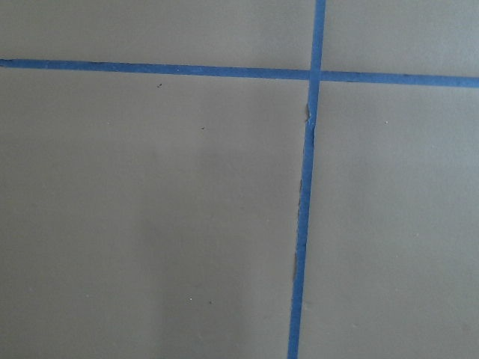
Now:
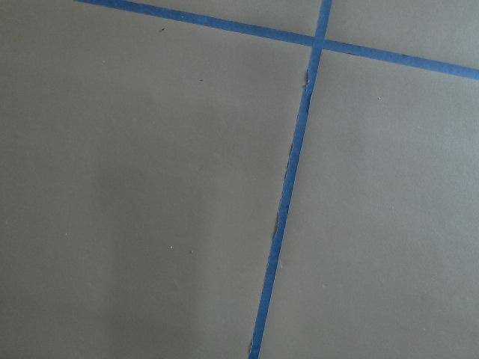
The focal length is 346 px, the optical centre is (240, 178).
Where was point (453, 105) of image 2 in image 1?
[468, 119]
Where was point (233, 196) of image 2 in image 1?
[248, 240]
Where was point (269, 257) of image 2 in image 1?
[293, 300]
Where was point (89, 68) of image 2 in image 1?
[95, 131]
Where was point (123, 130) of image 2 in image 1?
[133, 186]
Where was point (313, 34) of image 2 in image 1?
[309, 68]
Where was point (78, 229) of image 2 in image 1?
[99, 289]
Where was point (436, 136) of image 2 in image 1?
[454, 154]
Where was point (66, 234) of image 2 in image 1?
[88, 295]
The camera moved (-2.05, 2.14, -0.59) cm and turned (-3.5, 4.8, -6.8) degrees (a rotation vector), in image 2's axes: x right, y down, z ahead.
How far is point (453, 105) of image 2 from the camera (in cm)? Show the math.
Same point in image 1: (468, 119)
Lens distortion: small
Corrected for the turn = (468, 119) rotated by (3.5, -4.8, 6.8) degrees = (437, 125)
Disparity in y = 125 - 105 = 20 px
Pixels from centre = 125 - 178 = -53 px
Depth = (focal length × move down - pixels from centre × move ahead) / disparity = (346 × 2.14 - (-53) × (-0.59)) / 20 = (740.44 - 31.27) / 20 = 709.17 / 20 = 35.5 cm
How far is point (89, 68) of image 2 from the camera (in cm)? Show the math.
Same point in image 1: (95, 131)
Lens distortion: small
Corrected for the turn = (95, 131) rotated by (3.5, -4.8, 6.8) degrees = (66, 87)
Disparity in x = 66 - 89 = -23 px
Pixels from centre = 66 - 240 = -174 px
Depth = (focal length × move right - pixels from centre × move ahead) / disparity = (346 × (-2.05) - (-174) × (-0.59)) / (-23) = (-709.3 - 102.66) / (-23) = -811.96 / (-23) = 35.3 cm
